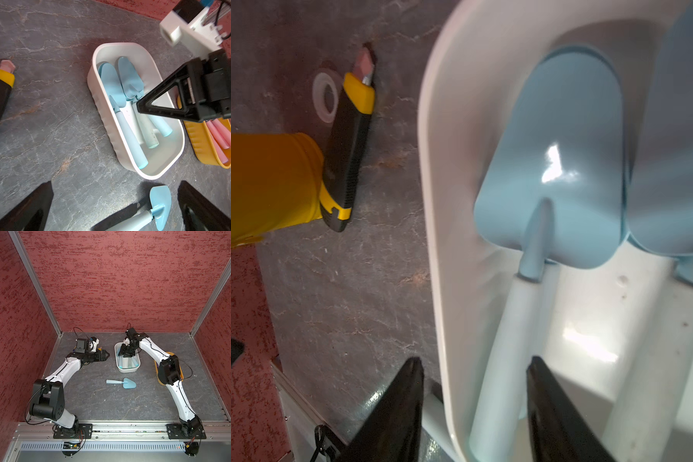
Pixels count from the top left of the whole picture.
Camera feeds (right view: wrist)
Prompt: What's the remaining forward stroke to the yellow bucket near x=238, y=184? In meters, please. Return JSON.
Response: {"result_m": 0.149}

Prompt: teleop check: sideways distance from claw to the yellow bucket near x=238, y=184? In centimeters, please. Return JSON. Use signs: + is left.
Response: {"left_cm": 20.2}

